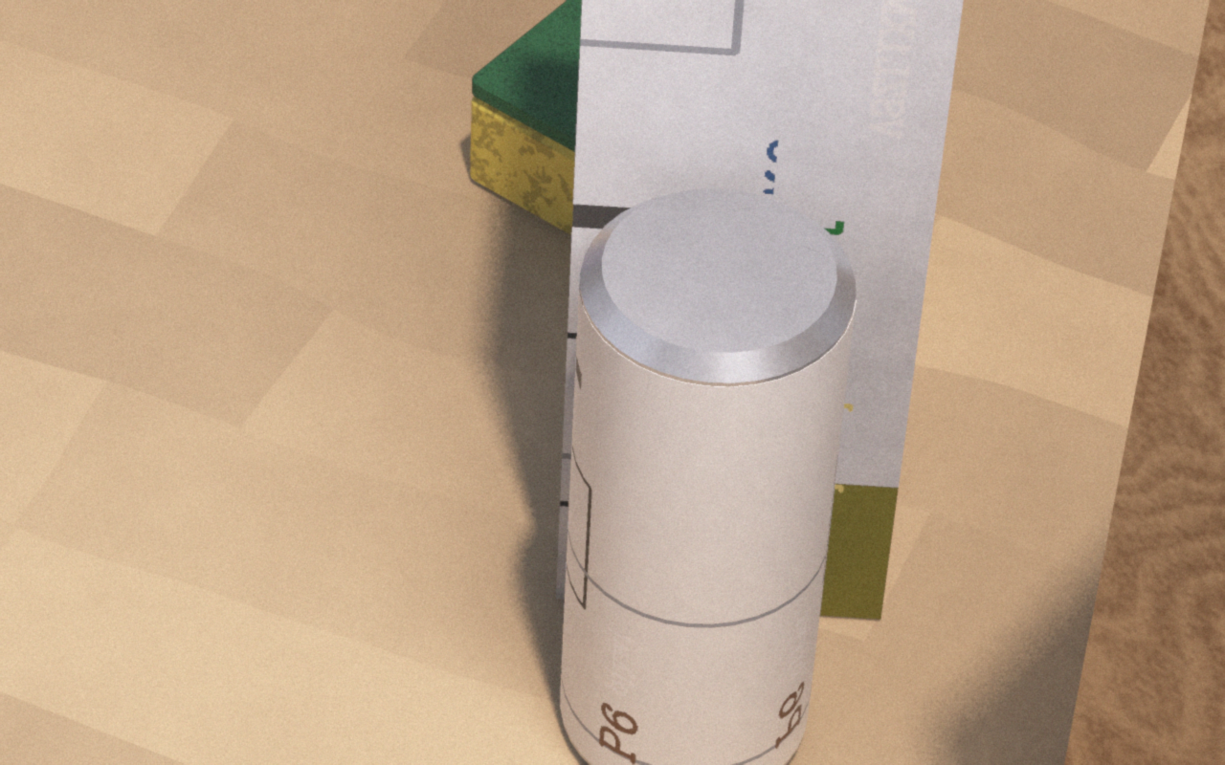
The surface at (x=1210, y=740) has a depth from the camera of 28 inches.
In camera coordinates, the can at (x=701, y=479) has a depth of 30 inches.
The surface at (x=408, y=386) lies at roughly 37 inches from the camera.
